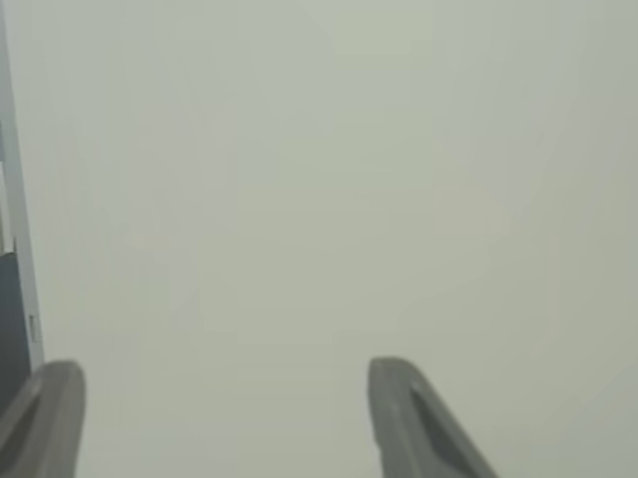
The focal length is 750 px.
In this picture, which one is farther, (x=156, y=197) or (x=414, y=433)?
(x=156, y=197)

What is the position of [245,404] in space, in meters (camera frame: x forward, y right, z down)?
(0.802, -0.079, 0.181)

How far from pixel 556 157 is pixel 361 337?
23.8 cm

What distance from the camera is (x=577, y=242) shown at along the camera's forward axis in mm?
643

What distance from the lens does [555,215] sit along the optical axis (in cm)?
65.0

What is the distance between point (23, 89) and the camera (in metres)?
0.86

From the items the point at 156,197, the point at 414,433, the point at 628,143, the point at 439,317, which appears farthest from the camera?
the point at 156,197

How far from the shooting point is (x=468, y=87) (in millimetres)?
664

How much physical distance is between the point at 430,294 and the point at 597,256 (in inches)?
5.67

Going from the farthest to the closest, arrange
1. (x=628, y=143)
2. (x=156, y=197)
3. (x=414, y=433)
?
(x=156, y=197) → (x=628, y=143) → (x=414, y=433)

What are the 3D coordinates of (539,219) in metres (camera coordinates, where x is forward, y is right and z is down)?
(0.655, 0.183, -0.014)

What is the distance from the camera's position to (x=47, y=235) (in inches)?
34.77

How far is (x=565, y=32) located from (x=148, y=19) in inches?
15.83

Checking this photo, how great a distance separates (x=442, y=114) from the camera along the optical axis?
676mm

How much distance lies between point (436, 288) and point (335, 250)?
103 millimetres

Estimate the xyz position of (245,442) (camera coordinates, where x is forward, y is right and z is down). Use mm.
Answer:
(809, -80, 226)

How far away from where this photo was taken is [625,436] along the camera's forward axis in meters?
0.65

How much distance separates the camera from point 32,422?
0.284ft

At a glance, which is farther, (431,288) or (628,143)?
(431,288)

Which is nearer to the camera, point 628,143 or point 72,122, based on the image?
point 628,143

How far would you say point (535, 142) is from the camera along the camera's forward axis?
64.8cm

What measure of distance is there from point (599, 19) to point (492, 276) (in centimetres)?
21.8

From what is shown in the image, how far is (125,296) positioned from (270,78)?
302mm
